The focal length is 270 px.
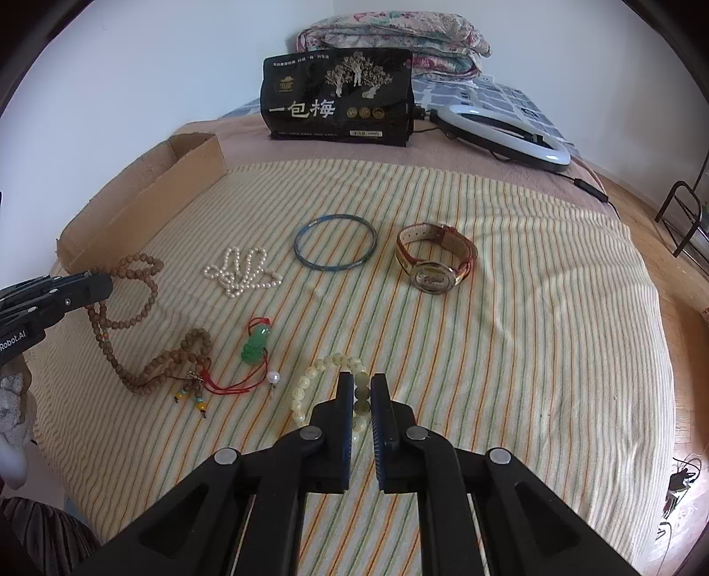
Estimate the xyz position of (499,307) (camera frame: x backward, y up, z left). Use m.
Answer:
(-0.180, 0.000, -0.104)

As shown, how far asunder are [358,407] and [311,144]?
1.234ft

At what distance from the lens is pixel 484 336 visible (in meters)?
0.170

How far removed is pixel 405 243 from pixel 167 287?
219 mm

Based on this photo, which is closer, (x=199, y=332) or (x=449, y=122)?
(x=199, y=332)

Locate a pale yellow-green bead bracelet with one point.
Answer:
[306,381]

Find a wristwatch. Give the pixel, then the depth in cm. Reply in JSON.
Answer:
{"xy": [432, 270], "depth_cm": 18.0}

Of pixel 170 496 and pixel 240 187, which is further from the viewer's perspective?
pixel 240 187

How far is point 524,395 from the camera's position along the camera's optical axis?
0.147 metres

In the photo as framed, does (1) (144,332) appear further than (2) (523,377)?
Yes

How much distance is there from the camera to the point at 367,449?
139 mm

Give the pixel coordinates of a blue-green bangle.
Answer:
[337, 267]

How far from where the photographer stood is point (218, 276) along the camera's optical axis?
21.0 centimetres

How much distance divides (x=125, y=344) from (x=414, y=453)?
0.832ft

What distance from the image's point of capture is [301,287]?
199mm

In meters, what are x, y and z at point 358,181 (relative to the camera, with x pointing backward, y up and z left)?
(-0.271, 0.136, -0.002)

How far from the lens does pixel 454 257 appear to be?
0.209 meters

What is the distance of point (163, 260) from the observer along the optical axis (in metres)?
0.231

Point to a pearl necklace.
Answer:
(242, 270)

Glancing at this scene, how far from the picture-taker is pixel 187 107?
491mm

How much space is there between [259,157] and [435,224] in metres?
0.289
